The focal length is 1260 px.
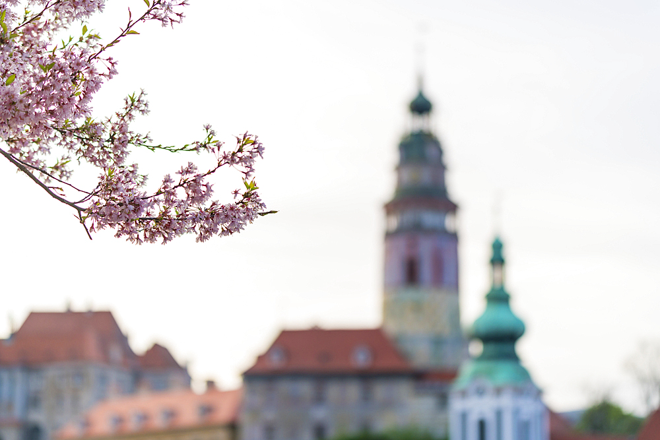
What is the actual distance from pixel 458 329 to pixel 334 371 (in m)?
7.96

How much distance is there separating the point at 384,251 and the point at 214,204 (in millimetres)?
68276

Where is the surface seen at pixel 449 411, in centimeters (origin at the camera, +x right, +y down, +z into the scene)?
(668, 1077, 7069)

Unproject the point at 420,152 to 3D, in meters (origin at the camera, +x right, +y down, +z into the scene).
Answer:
(5.64, -4.26, 78.94)

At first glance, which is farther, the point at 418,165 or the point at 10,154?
the point at 418,165

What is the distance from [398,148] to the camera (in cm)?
7988

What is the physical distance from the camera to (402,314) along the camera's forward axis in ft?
249

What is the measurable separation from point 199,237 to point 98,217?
819 millimetres

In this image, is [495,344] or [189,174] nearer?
[189,174]

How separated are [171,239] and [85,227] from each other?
0.68 m

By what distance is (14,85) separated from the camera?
9.24 meters

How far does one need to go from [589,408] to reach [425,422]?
41.1ft

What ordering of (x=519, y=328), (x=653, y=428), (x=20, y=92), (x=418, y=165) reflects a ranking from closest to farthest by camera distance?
(x=20, y=92) → (x=653, y=428) → (x=519, y=328) → (x=418, y=165)

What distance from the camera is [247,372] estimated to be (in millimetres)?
74812

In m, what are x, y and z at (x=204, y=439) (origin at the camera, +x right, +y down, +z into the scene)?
(-7.77, 13.61, 78.31)

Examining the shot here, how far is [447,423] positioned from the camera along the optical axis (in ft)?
233

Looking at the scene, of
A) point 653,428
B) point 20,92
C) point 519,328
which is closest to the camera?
point 20,92

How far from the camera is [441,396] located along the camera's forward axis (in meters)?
71.9

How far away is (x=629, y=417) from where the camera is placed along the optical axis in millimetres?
75250

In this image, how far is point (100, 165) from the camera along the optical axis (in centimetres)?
1010

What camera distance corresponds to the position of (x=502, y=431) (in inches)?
2399

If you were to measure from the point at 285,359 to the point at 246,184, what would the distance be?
66109mm

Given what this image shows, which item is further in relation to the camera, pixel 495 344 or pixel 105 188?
pixel 495 344
